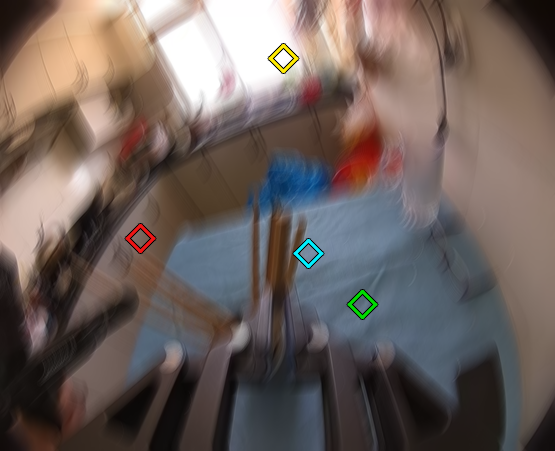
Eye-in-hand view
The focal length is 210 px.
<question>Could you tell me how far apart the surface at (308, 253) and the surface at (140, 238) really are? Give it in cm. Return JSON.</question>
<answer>{"answer_cm": 111}</answer>
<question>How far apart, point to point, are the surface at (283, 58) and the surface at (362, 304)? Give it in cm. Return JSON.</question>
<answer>{"answer_cm": 186}</answer>
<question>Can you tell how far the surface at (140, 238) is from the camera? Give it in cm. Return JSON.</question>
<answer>{"answer_cm": 109}</answer>
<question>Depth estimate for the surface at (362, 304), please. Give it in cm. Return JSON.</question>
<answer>{"answer_cm": 28}</answer>
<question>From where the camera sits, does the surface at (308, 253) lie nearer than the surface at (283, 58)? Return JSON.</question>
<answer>{"answer": true}</answer>
